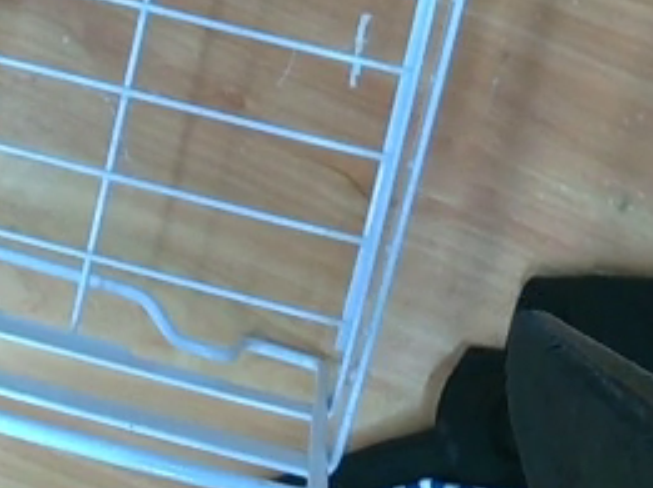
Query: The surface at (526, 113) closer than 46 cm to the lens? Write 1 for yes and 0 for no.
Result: 1
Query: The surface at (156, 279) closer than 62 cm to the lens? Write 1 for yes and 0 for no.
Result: 1
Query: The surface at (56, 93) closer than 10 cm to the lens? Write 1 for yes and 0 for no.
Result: 0
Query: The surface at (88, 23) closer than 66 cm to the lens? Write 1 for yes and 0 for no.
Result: 1
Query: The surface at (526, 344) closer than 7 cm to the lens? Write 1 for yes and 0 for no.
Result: 0
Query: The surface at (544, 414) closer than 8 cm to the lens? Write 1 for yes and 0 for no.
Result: 0
